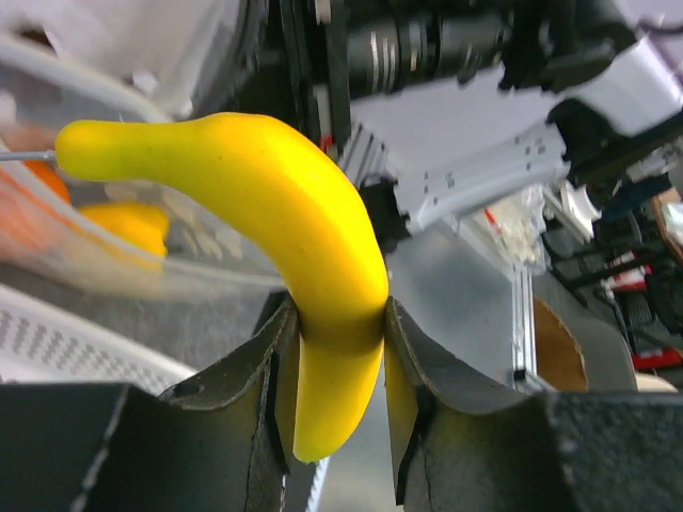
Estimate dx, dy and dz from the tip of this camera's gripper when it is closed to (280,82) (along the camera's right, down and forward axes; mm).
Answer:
(-34, -111, 70)

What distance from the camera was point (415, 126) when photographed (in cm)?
80.5

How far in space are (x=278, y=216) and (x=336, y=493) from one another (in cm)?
46.4

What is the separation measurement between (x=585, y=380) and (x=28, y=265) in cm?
135.0

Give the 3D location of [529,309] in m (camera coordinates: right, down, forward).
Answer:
(0.421, 0.121, 0.964)

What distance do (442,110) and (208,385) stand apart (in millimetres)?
783

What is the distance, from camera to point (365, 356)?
0.473ft

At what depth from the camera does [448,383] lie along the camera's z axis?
77mm

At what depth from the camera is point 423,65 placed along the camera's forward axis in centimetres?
23.2

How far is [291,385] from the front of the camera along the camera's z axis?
0.409 ft

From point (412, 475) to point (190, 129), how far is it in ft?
0.33

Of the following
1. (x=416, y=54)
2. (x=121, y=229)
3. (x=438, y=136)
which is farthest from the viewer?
(x=438, y=136)

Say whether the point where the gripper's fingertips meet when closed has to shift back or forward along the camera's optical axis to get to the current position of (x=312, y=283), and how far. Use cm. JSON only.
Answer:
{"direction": "back", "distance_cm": 2.4}

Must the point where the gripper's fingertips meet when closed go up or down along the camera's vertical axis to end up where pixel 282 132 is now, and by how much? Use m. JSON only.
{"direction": "up", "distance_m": 0.052}

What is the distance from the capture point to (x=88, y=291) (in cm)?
39.2

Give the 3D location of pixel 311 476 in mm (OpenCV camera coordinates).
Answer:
(-41, 246, 466)

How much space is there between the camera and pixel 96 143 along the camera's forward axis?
4.36 inches

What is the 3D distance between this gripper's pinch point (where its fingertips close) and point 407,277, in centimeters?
58.1

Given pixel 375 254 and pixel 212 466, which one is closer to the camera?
pixel 212 466

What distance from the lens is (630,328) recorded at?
3.66 meters

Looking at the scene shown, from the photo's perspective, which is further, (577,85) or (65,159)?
(577,85)

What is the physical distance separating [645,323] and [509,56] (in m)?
4.19

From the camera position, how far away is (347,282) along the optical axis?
0.12m

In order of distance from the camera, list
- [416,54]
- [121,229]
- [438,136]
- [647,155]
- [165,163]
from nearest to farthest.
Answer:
[165,163]
[416,54]
[121,229]
[647,155]
[438,136]

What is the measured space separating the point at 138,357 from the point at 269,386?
0.894ft

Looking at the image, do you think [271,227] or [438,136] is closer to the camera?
[271,227]

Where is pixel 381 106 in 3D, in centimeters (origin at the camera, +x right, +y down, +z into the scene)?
(6.3, -28.2, 77.6)
